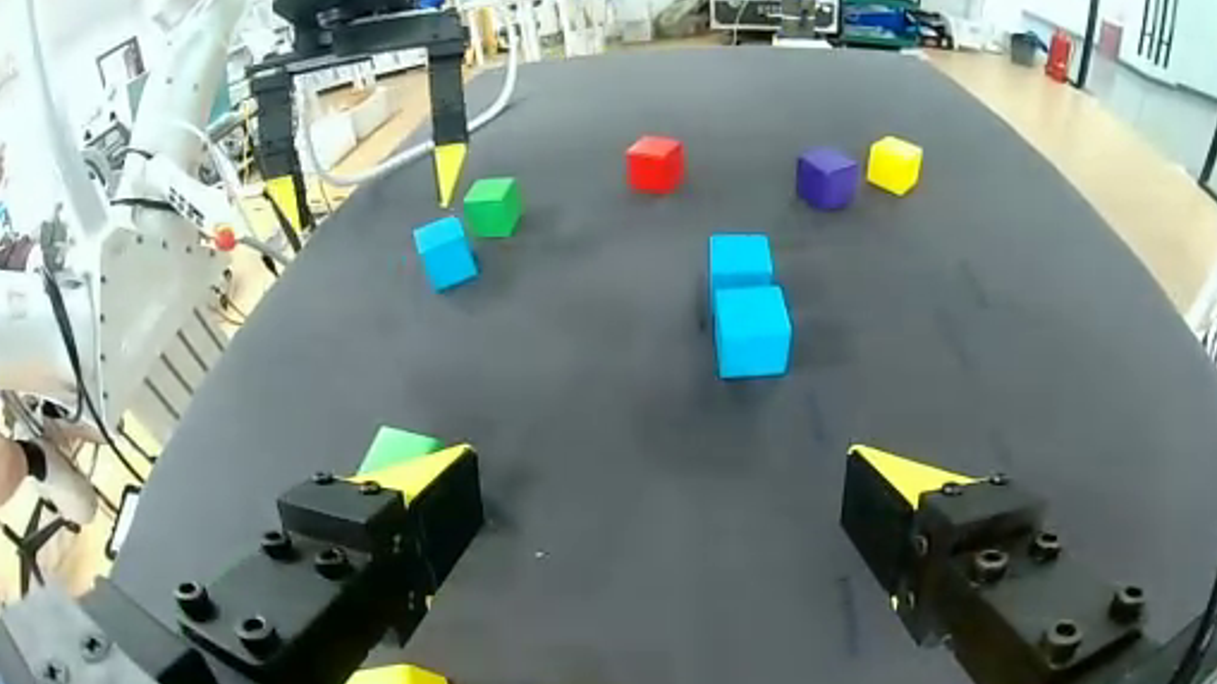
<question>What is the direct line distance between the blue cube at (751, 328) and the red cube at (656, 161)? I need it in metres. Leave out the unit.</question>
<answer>0.174</answer>
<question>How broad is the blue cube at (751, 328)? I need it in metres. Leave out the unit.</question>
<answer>0.031</answer>
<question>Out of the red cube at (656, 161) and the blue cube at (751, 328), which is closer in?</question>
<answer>blue cube</answer>
